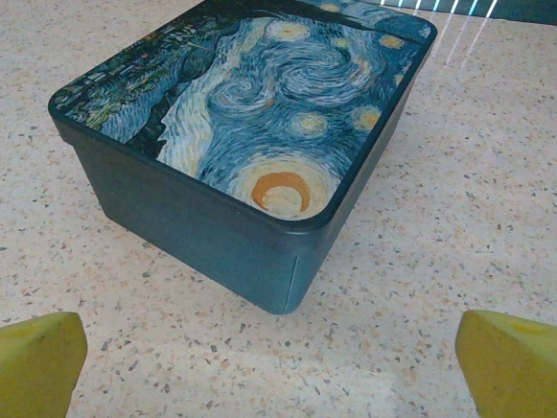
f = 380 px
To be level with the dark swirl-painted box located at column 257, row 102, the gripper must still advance 92 mm.
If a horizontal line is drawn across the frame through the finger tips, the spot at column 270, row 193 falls above it.
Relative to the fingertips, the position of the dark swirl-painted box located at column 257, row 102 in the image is higher.
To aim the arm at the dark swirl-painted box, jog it 5 mm to the left and 36 mm up.
